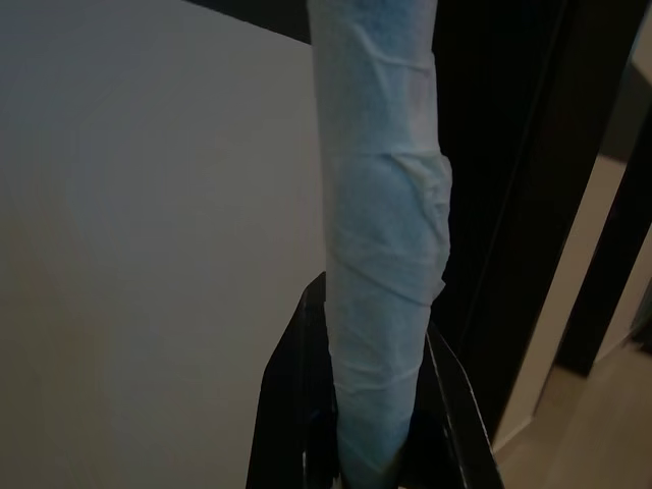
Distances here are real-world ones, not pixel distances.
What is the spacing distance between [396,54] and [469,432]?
2.17 inches

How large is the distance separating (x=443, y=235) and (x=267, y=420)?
3.9cm

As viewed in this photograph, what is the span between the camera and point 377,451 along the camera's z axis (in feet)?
0.206

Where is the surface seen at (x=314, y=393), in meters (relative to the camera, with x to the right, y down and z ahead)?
(-0.003, 0.024, 0.066)

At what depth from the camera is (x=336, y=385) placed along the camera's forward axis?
63 millimetres

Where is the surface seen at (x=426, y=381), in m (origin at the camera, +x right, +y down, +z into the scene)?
(0.015, 0.023, 0.067)

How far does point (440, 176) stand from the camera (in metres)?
0.058

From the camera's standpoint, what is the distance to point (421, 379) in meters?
0.067

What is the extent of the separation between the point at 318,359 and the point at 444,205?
3.2cm

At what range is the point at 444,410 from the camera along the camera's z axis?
0.064m

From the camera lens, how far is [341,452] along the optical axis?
0.065 metres

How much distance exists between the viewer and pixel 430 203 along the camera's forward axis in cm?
5.7

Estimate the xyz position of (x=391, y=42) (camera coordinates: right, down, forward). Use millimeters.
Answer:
(8, -25, 52)

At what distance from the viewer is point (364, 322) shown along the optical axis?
57mm

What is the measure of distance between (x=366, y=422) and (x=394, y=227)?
0.098ft

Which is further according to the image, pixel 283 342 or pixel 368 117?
pixel 283 342

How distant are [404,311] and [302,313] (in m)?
0.026

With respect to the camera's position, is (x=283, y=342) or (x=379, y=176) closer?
(x=379, y=176)

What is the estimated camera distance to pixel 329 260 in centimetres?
5.9
